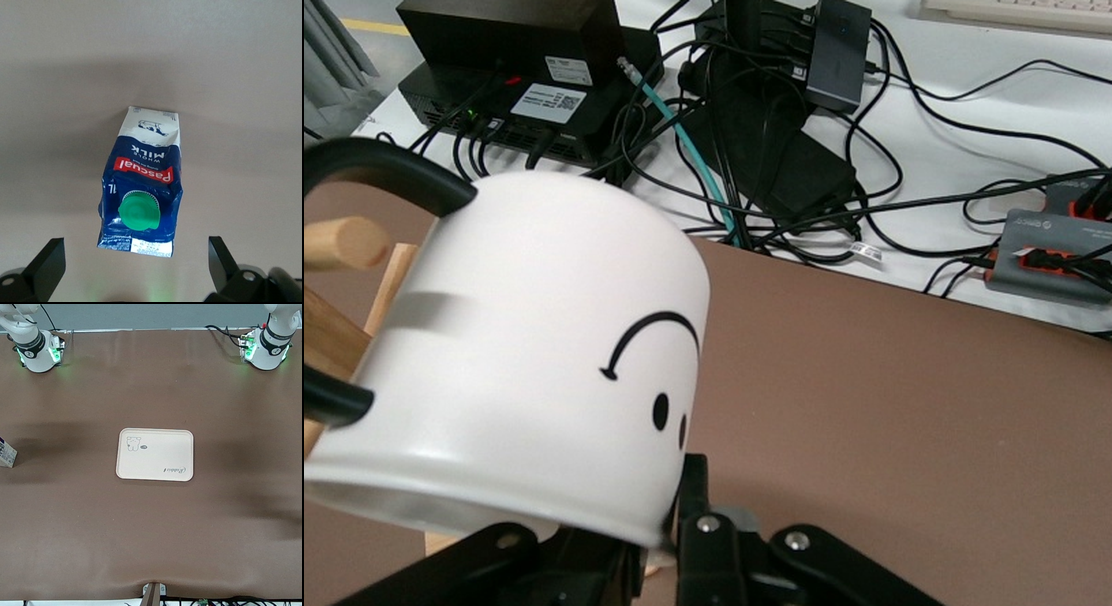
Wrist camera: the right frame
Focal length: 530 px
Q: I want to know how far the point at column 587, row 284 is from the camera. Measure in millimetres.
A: 120 millimetres.
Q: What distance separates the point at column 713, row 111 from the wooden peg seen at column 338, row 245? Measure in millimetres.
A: 466 millimetres.
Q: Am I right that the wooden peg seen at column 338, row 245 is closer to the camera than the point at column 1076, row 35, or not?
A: Yep.
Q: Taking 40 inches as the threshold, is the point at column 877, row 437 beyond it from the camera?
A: Nope.
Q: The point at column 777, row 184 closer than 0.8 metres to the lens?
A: Yep.
